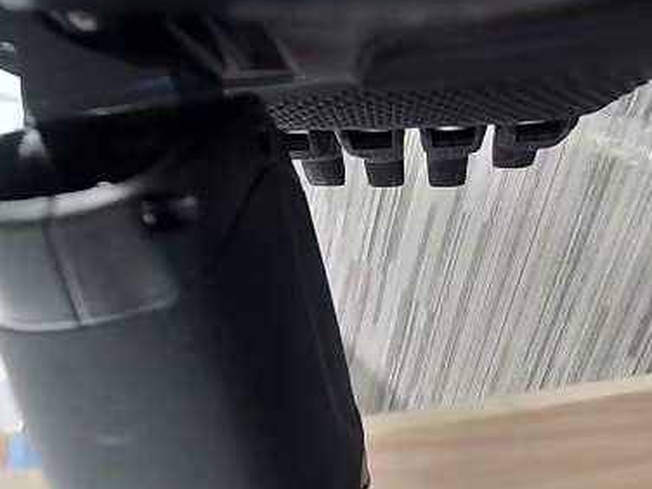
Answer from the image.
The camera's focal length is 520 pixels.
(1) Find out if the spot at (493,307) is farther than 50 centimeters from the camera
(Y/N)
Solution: Y.
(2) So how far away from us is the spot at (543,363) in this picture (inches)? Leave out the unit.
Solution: 35.2
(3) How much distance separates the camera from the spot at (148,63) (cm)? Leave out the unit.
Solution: 5.5
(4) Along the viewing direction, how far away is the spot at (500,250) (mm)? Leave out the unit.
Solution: 1008
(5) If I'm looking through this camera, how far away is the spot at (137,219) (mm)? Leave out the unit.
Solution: 49
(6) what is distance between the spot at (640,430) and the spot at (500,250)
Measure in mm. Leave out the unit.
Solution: 782
